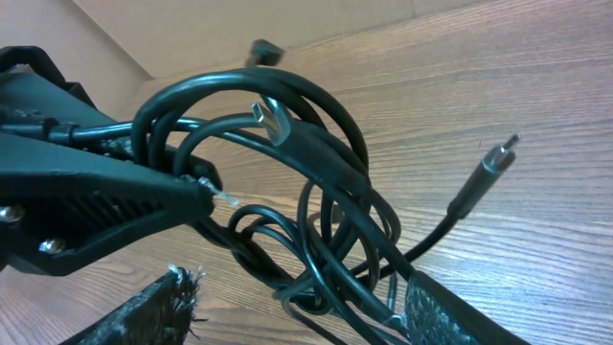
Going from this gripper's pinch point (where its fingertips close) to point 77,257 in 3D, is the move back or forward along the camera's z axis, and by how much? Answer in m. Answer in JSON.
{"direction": "forward", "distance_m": 0.023}

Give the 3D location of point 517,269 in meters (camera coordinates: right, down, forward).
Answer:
(0.204, 0.094, 0.294)

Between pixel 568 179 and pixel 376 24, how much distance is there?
426 millimetres

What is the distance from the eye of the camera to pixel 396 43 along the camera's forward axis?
544 millimetres

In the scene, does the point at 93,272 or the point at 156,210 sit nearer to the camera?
the point at 156,210

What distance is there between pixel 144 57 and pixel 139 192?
3.202 ft

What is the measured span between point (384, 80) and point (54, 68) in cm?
45.6

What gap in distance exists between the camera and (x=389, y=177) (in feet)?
1.346

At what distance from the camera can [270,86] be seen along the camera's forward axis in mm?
87

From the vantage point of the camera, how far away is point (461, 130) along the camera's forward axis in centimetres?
39.8

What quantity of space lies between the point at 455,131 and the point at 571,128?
11.6 cm

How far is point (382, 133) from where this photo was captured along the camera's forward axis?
45.4cm

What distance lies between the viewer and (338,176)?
0.318 ft

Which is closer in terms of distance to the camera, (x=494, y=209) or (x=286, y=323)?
(x=494, y=209)

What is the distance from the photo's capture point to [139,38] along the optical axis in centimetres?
85.0

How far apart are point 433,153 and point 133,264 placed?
1.749 feet

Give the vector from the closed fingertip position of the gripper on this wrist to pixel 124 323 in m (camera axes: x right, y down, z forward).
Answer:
(-0.035, -0.004, -0.033)

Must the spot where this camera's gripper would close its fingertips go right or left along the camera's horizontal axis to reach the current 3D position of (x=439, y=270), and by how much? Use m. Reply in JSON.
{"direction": "right", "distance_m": 0.142}

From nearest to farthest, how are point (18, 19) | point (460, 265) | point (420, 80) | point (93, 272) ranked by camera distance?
point (460, 265), point (420, 80), point (93, 272), point (18, 19)

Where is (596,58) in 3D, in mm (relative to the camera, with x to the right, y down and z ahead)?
(347, -133, 367)

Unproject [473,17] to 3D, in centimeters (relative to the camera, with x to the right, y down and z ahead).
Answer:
(27.1, -24.5, 49.2)

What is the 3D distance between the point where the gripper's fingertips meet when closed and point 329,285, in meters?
0.035

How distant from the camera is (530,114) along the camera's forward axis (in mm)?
368

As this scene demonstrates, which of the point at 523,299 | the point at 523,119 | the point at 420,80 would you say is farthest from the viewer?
the point at 420,80

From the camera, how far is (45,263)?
0.381 feet

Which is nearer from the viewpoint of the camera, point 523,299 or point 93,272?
point 523,299

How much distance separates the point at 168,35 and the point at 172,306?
0.882 m
